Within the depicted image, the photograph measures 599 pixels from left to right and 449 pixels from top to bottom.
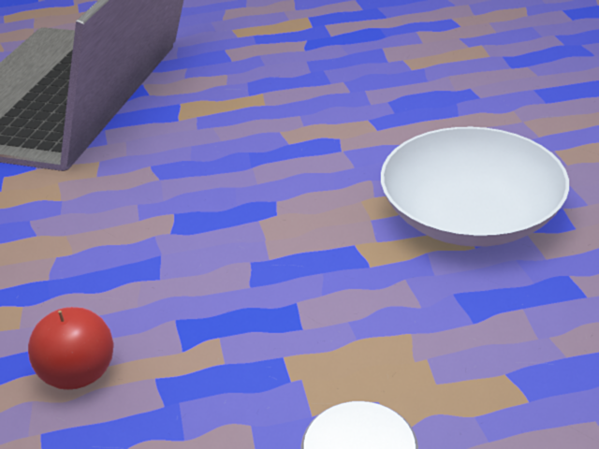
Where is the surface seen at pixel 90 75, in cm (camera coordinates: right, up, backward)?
(-21.6, 15.4, -90.0)

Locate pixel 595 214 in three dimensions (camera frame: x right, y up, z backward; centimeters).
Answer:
(28.7, 1.0, -84.4)

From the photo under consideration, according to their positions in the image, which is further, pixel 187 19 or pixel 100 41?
pixel 187 19

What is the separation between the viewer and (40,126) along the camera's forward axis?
1.007 metres

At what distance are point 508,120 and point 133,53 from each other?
438 mm

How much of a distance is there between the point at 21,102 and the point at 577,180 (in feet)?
2.136

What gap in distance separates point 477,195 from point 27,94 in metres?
0.563

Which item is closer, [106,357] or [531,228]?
[106,357]

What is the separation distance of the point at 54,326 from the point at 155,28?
49.5cm

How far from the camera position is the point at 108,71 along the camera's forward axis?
0.950m

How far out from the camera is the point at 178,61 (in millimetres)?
1141

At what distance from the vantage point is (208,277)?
805mm

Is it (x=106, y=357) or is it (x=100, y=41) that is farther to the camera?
(x=100, y=41)

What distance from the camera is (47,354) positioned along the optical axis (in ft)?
2.198

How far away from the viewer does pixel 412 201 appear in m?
0.860

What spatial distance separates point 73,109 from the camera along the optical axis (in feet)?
2.932

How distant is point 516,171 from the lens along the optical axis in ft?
2.876
